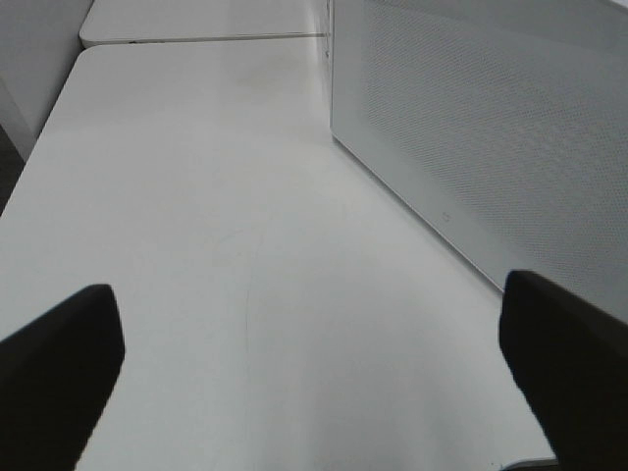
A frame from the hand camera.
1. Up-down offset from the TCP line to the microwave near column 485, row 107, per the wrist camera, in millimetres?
22mm up
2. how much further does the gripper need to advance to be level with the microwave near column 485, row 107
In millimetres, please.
238mm
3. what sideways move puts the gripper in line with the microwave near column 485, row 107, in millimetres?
123mm to the right
